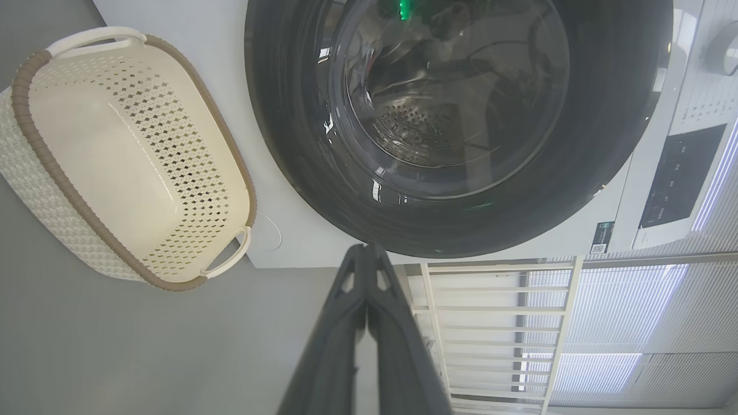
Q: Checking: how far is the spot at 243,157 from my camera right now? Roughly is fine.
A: 46 centimeters
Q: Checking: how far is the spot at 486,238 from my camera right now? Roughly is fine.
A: 42 centimeters
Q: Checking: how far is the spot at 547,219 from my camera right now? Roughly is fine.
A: 38 centimeters
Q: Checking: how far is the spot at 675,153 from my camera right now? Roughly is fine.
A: 34 centimeters
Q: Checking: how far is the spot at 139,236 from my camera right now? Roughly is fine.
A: 42 centimeters
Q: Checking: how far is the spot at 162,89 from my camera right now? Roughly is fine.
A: 39 centimeters
